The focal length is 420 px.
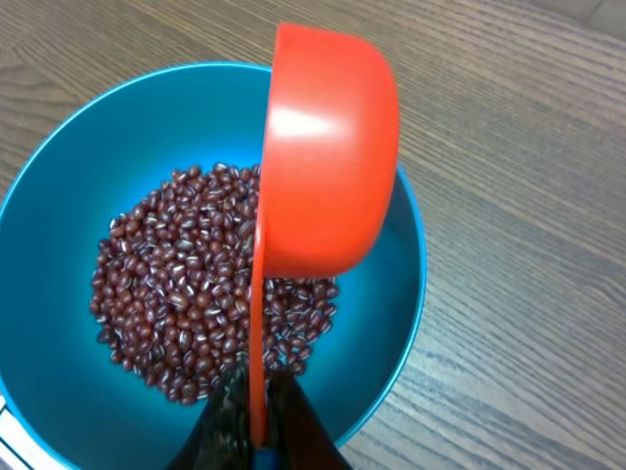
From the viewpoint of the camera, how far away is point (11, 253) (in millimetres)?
159

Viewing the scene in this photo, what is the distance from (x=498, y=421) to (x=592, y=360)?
0.199ft

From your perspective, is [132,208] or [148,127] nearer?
[148,127]

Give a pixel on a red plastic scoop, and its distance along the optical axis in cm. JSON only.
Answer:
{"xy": [331, 156], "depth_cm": 9.2}

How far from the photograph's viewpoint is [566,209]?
10.53 inches

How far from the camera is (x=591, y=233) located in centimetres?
26.3

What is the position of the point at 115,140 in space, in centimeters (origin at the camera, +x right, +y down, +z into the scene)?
(-9.3, -4.4, 18.9)

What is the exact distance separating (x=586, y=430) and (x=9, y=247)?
0.285m

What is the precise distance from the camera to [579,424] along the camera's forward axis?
0.755 ft

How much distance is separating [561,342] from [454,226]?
3.27 inches

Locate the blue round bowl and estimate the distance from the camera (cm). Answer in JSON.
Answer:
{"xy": [38, 248], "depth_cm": 17.2}

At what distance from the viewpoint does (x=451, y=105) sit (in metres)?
0.291

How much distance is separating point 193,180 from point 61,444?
0.435 ft

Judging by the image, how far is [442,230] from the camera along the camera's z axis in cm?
26.2

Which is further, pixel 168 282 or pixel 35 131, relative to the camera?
pixel 35 131

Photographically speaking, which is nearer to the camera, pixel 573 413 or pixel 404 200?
pixel 404 200

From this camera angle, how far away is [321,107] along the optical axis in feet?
0.300

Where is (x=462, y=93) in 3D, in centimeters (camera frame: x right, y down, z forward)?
(9.9, -9.5, 29.4)

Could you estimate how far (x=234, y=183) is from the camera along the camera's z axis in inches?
8.62
